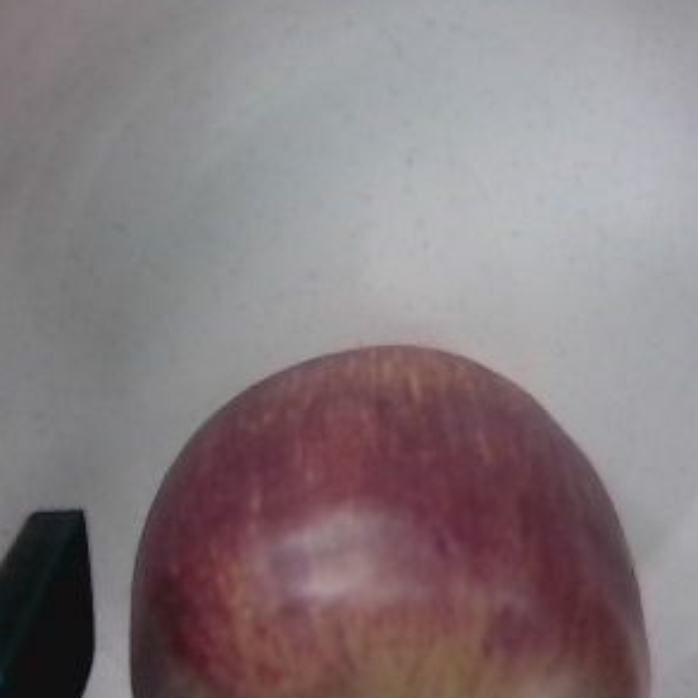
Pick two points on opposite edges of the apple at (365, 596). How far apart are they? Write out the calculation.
Actual size ≈ 7.0 cm
Edges: (132, 596), (639, 596)
Apparent size = 639 − 132 = 507 px
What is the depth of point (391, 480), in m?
0.14
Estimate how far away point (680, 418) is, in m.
0.20
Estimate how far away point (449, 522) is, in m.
0.14
